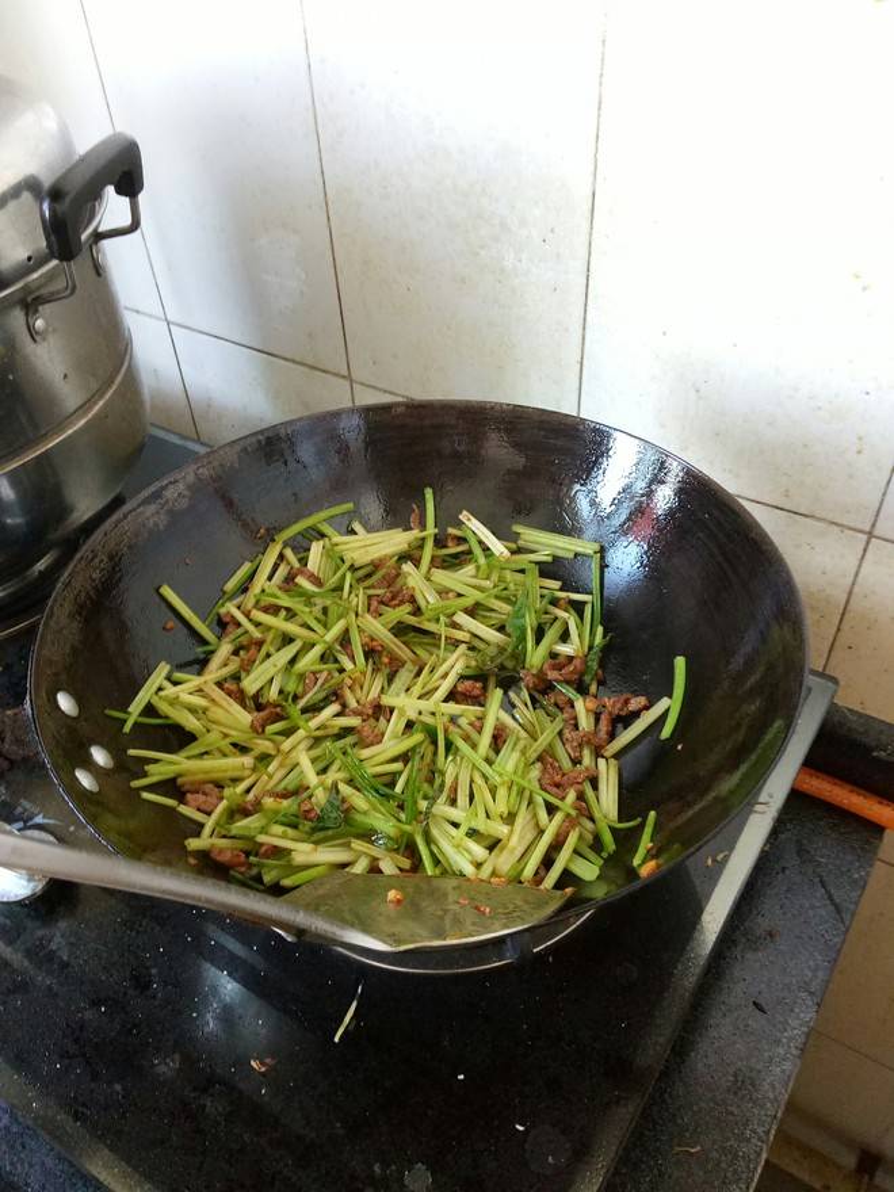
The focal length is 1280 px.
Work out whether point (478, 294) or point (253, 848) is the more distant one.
point (478, 294)
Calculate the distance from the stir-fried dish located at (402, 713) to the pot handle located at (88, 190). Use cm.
26.7 cm
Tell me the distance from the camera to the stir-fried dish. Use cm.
60.2 cm
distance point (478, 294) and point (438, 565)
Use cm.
13.8 cm
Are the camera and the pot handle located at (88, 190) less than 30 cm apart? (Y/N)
N
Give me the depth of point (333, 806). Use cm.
55.4 cm
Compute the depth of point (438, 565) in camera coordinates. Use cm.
66.1 cm
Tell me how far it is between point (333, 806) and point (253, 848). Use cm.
3.8 cm
